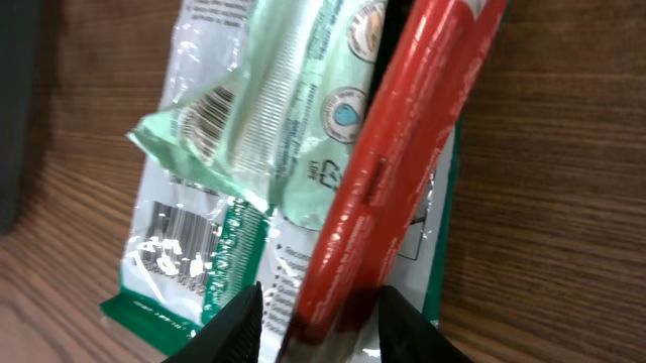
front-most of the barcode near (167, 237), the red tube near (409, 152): the red tube
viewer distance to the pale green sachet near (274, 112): 3 inches
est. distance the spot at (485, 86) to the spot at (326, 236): 3 inches
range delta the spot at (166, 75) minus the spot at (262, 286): 2 inches
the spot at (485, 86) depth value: 4 inches
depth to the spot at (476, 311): 4 inches
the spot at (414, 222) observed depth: 4 inches
